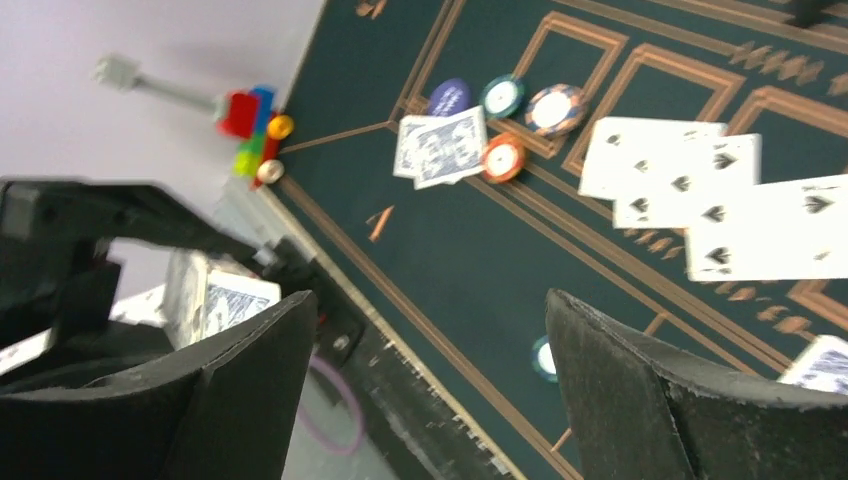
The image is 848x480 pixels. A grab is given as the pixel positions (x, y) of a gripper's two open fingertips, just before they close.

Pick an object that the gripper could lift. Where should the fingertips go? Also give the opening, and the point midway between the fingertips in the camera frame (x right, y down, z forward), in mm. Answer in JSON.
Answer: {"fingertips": [[536, 144], [586, 80]], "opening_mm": 65, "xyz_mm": [110, -113, 370]}

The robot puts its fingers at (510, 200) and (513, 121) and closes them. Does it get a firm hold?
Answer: Yes

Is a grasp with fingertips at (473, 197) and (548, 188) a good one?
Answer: No

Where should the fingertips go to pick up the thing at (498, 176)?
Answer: [[491, 193], [521, 127]]

